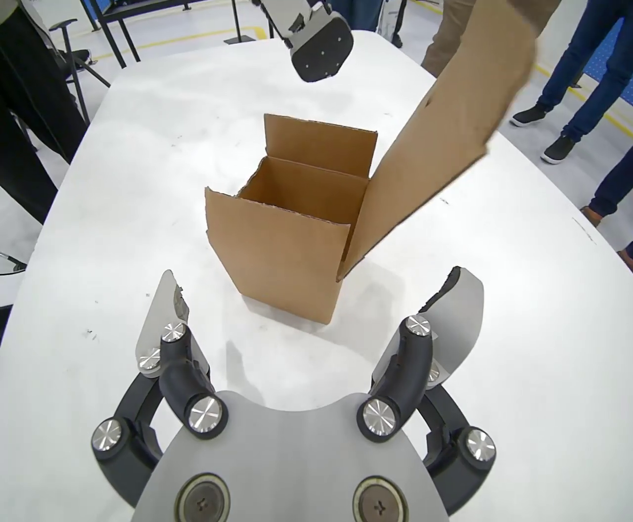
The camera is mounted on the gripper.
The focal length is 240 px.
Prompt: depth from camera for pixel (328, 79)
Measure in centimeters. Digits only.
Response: 41.1

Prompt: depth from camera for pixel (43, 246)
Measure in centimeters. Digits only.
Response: 24.4

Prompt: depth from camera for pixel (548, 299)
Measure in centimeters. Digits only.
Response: 19.0

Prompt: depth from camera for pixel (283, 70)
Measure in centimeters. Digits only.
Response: 43.4

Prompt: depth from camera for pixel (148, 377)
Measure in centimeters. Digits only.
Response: 7.8

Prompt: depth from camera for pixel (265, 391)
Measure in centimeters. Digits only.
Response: 16.5

